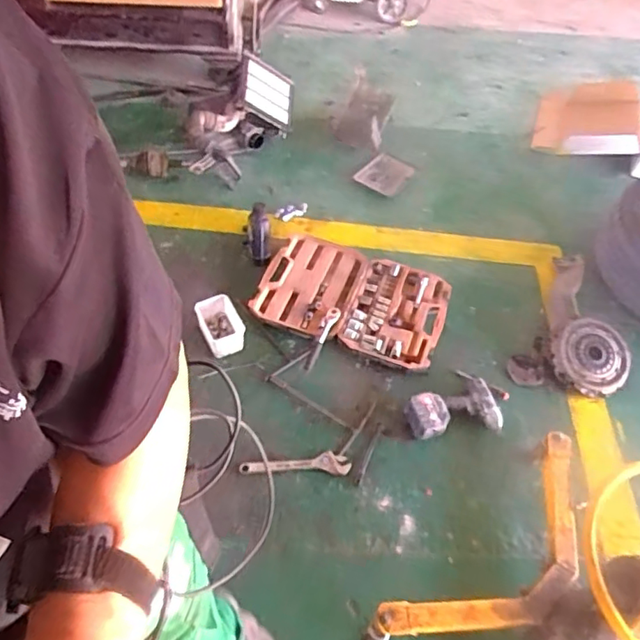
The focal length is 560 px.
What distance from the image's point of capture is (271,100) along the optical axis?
206.5 cm

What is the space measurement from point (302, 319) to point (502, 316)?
0.642 metres

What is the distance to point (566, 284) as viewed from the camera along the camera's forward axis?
1.848 m

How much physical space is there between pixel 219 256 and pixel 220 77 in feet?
2.981

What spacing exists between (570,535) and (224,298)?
3.640 ft

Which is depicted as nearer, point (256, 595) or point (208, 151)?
point (256, 595)

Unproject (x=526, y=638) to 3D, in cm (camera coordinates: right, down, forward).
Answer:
(43.6, 67.4, 117.6)

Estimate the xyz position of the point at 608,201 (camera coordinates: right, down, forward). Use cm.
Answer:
(101.5, -41.6, 195.5)

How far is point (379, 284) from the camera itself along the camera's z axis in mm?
1742

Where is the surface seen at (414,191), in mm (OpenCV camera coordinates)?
(357, -486, 2097)

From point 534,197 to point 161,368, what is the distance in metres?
1.975

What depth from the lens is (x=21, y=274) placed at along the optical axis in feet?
0.699

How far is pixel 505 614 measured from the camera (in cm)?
119.0

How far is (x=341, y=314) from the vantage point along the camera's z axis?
1.686 meters

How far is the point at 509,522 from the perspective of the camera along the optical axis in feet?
4.557

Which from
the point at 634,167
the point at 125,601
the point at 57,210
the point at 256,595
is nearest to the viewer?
the point at 57,210

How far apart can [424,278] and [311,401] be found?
0.548 m

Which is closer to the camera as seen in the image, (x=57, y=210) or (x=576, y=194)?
(x=57, y=210)

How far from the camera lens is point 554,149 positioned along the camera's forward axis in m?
2.266

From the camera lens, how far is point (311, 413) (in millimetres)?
1555

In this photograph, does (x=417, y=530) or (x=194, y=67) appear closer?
(x=417, y=530)

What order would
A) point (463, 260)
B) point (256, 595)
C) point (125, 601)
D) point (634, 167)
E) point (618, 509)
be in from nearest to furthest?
point (125, 601), point (256, 595), point (618, 509), point (463, 260), point (634, 167)

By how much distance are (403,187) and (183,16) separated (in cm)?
104.7
